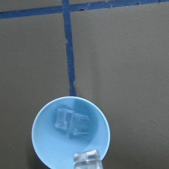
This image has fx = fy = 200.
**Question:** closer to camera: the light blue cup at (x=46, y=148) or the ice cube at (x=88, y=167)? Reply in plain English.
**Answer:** The ice cube is closest.

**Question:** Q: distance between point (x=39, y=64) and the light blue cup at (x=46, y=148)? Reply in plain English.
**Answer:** 11.5 cm or so.

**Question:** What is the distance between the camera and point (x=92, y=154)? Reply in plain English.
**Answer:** 16.5 cm from the camera.

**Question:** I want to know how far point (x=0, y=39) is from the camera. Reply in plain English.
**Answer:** 27.4 cm.

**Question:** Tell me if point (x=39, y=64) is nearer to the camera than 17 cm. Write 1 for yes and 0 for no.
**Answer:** 0

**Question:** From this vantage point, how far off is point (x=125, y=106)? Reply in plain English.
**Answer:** Roughly 28.0 cm.

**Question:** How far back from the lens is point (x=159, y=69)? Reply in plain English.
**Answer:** Around 27.8 cm.

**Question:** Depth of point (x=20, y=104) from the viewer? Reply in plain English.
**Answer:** It's 27.9 cm away.

